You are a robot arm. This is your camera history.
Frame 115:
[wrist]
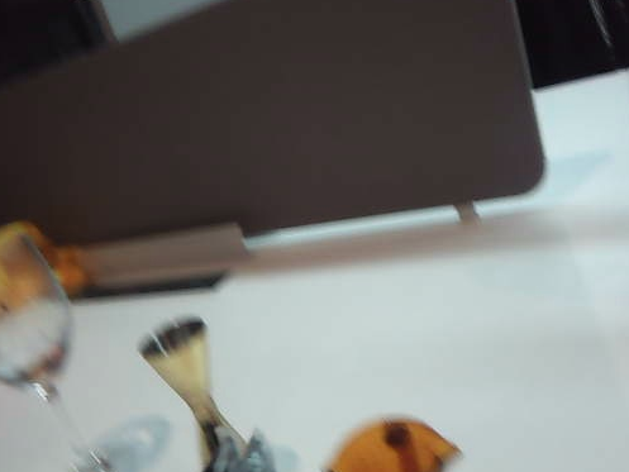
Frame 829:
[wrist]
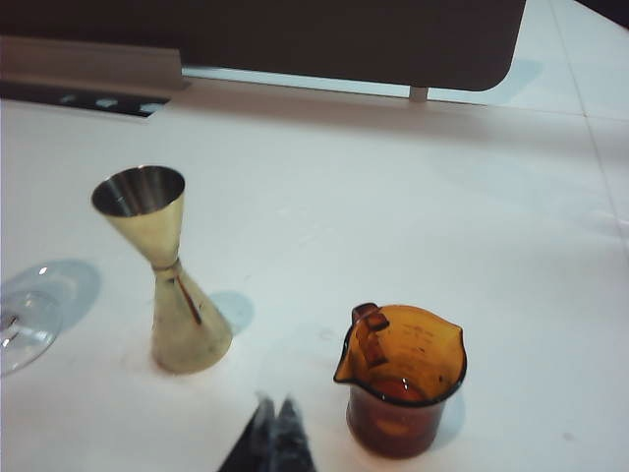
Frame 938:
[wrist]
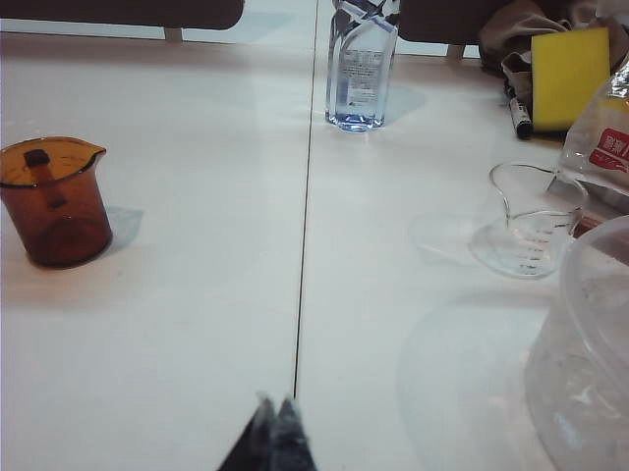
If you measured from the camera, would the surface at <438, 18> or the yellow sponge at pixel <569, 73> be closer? the yellow sponge at pixel <569, 73>
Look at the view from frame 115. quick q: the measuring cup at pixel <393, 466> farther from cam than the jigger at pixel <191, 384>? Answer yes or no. no
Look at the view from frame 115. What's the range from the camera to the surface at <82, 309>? 0.894 m
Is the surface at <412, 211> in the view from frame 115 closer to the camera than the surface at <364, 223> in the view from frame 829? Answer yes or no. no
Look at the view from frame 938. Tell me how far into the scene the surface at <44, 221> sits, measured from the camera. 0.256 m
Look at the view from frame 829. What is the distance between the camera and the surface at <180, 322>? 0.264 m
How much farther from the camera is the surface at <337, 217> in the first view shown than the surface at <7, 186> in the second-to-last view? 0.351 m
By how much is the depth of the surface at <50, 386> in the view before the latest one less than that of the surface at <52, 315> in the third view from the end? 0.144 m
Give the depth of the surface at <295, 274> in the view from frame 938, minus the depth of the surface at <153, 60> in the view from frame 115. -0.509 m
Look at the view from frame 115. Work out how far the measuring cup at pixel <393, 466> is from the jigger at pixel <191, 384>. 0.133 m
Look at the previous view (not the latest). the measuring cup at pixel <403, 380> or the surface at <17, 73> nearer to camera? the measuring cup at pixel <403, 380>
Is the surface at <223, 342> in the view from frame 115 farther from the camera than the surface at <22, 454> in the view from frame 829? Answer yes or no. yes
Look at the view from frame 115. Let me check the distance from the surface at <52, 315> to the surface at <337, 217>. 0.450 m
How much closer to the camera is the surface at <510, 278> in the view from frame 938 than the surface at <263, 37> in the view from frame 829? 0.285 m
